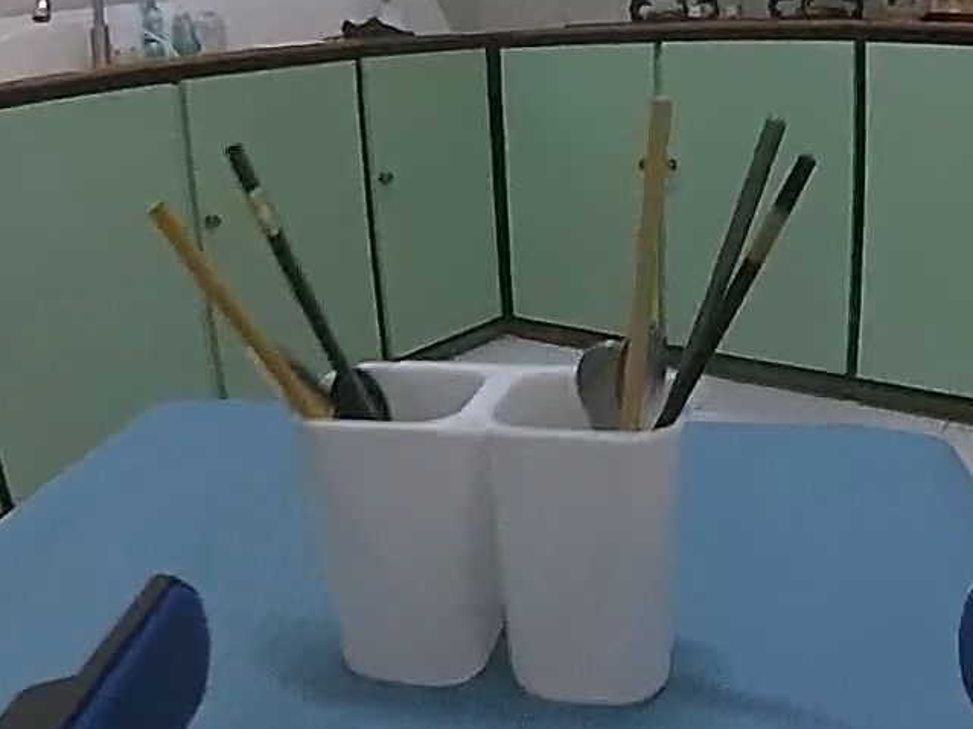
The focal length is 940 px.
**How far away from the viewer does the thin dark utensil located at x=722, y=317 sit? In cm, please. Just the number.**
32.5

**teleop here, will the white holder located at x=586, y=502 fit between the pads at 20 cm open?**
yes

